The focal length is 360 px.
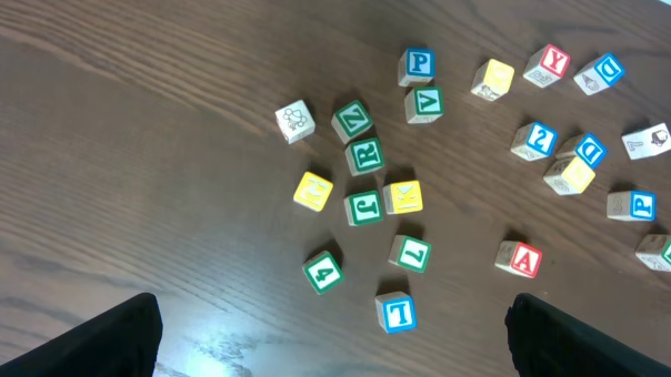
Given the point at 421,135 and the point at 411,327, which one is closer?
the point at 411,327

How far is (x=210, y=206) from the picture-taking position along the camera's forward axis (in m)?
0.365

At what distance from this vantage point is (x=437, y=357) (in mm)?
379

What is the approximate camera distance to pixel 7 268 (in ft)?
1.100

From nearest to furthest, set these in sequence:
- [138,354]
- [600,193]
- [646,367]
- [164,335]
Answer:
[646,367]
[138,354]
[164,335]
[600,193]

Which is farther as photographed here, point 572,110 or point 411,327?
point 572,110

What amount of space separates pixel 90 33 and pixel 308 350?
39.7 cm

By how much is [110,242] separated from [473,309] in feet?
1.248

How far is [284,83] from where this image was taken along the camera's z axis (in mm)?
389

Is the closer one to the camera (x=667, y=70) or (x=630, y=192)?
(x=630, y=192)

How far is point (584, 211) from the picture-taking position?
418 millimetres

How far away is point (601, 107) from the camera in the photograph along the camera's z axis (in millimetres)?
436

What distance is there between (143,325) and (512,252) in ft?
1.208

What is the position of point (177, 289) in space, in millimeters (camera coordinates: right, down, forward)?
(-156, 100, 353)

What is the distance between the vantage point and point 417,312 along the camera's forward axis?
0.382 metres

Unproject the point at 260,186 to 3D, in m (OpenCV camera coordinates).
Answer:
(-0.078, -0.002, 0.374)

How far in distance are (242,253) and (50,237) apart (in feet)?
0.605

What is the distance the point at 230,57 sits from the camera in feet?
1.260

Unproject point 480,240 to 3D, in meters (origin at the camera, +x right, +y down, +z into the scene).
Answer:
(0.159, 0.057, 0.399)

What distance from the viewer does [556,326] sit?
0.250 ft

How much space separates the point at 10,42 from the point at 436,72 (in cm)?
44.6

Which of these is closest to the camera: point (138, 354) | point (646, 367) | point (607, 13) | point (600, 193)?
point (646, 367)

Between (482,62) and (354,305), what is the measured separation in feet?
1.024
